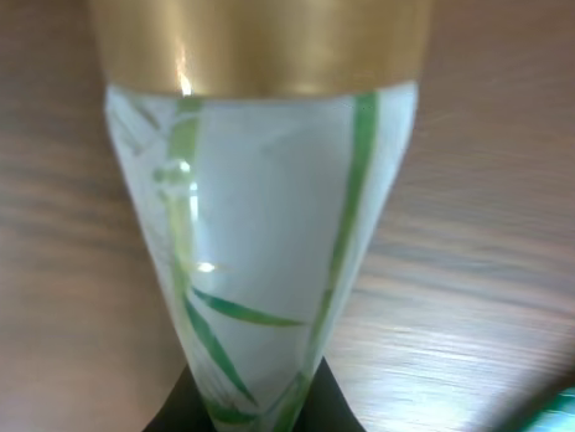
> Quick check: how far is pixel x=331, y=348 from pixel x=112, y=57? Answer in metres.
roughly 0.143 metres
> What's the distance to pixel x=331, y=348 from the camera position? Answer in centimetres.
roughly 17.5 centimetres
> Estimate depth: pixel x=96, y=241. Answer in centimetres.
roughly 15.3 centimetres
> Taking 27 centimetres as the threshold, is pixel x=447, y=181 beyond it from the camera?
no
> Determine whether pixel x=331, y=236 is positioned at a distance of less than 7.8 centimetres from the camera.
no
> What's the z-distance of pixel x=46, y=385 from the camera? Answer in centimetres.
roughly 17.1 centimetres
